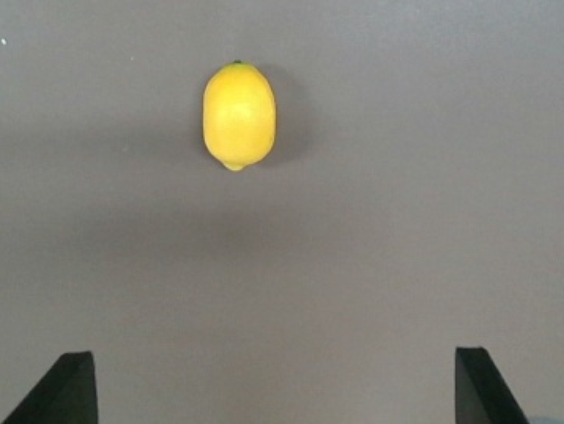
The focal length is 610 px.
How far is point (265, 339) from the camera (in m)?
0.583
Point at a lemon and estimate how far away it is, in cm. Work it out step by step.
Location: (237, 114)
Edges: (239, 62), (239, 171)
Span in pixels = 171 − 62 = 109 px
Physical span ≈ 9.1 cm
Depth = focal length × physical span ÷ span in pixels = 610 × 9.1 ÷ 109 = 50.9 cm
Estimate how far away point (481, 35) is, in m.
0.531
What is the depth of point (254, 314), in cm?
57.9
